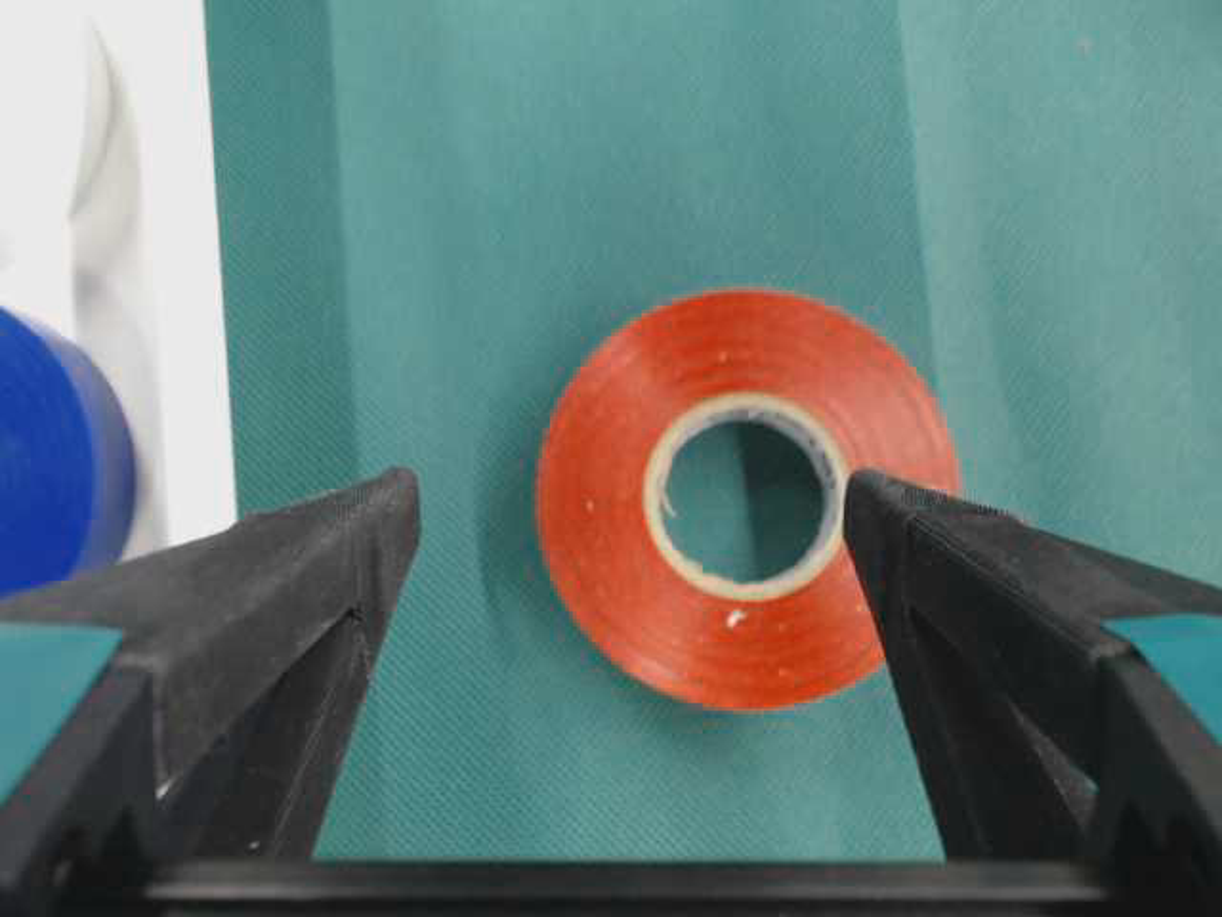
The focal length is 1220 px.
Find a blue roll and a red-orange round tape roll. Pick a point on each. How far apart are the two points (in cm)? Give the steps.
Blue roll: at (65, 438), depth ≈ 21.5 cm
Red-orange round tape roll: at (783, 362), depth ≈ 21.7 cm
Gap in the image plane ≈ 12.8 cm
Depth gap = 21.7 - 21.5 = 0.2 cm
Straight-line distance = √(gap in the image plane² + depth gap²) = √(12.8² + 0.2²) = 12.8 cm
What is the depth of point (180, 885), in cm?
8.7
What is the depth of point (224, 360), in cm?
23.4
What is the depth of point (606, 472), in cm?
21.5
